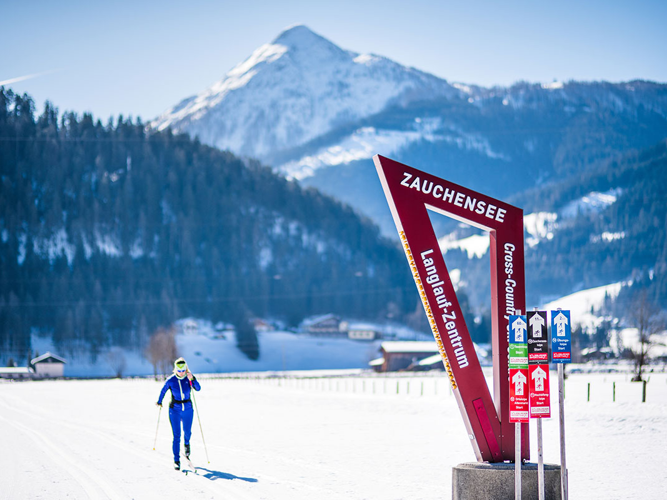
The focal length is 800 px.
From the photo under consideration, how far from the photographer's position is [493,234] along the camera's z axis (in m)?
13.2

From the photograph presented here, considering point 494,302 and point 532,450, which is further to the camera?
point 532,450

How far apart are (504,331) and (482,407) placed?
4.17 ft

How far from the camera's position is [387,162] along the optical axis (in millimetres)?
13165

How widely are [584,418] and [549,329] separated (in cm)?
1742

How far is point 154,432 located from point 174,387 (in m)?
8.47

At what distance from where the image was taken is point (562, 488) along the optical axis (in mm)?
11000

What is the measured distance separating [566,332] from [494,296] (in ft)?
7.72

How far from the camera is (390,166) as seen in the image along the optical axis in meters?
13.2

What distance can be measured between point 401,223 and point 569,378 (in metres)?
64.6

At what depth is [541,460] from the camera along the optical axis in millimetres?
10753

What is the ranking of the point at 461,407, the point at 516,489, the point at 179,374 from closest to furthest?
the point at 516,489
the point at 461,407
the point at 179,374

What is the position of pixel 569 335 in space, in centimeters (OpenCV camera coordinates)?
(318, 115, 1072)

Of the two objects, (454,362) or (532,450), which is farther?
(532,450)

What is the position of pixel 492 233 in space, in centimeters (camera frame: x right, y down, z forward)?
(266, -28, 1330)

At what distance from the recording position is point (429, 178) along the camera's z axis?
13340 mm

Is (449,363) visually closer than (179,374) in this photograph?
Yes

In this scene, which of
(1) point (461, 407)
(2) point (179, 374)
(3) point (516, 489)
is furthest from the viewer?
(2) point (179, 374)

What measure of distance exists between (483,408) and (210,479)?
538 cm

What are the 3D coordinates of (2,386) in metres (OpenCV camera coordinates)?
(-32.40, 13.39, 78.25)

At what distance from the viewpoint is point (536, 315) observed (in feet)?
35.1

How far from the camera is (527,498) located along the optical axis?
1122 centimetres

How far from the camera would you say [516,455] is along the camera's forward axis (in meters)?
11.1
